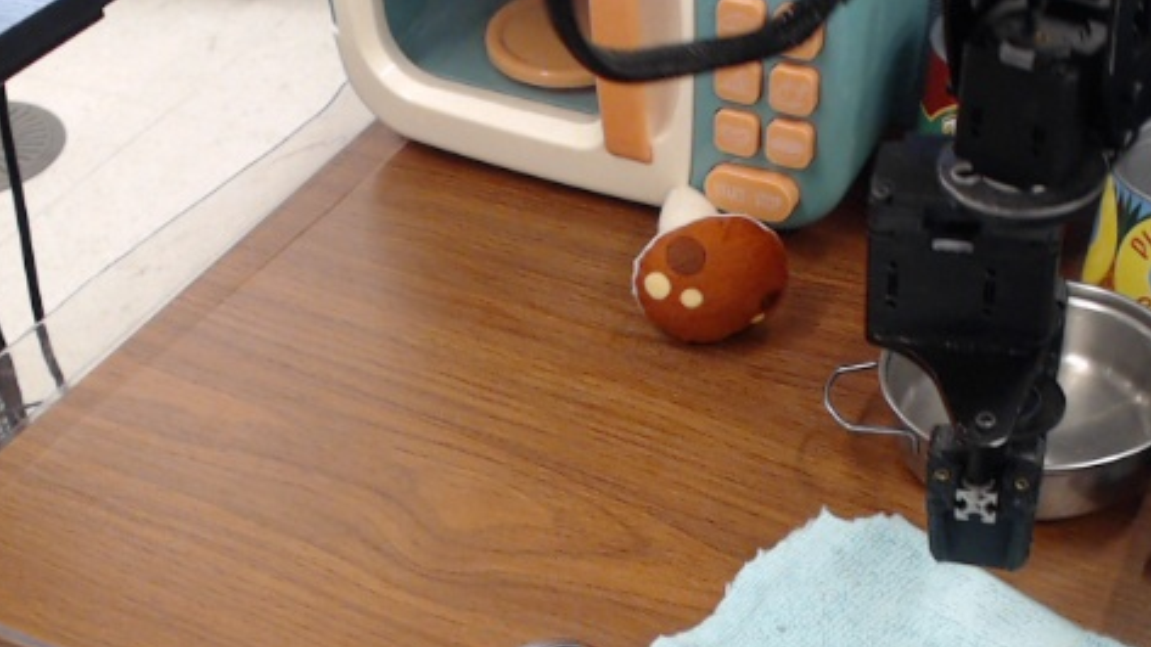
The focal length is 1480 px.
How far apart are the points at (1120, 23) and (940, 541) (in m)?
0.144
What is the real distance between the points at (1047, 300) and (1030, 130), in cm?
4.7
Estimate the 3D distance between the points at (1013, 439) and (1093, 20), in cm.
10.1
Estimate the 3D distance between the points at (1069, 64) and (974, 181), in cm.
3.9
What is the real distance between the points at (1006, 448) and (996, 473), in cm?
0.8
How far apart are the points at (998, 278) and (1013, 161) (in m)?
0.031
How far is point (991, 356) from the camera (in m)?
0.379
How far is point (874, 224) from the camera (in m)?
0.366
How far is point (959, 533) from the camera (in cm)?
40.7
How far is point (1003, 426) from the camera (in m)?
0.360
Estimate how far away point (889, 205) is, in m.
0.360
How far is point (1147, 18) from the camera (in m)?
0.323
